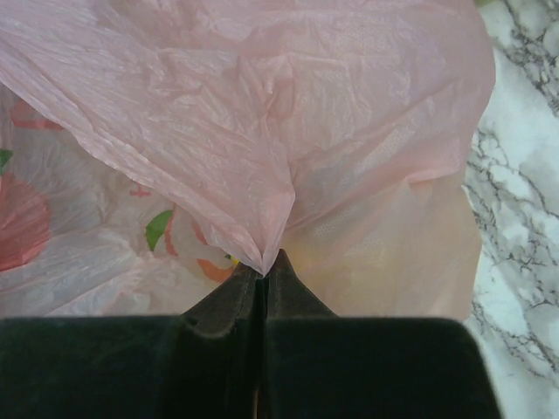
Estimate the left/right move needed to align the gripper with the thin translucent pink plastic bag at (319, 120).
1.1 inches to the right
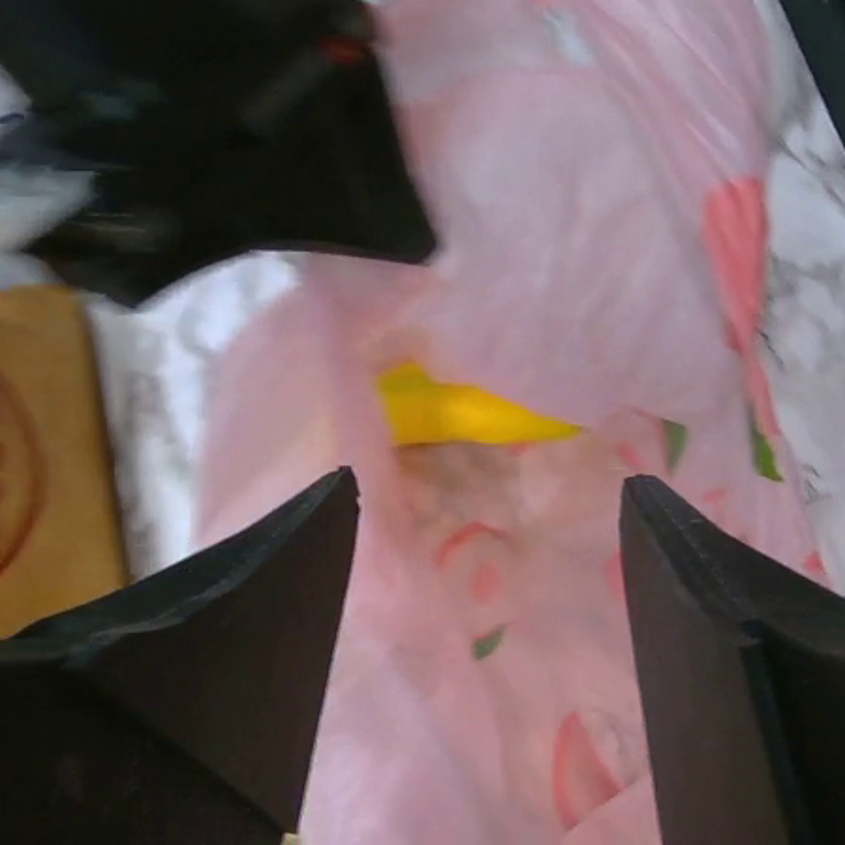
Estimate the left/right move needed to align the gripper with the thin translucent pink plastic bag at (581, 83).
1.0 inches to the right
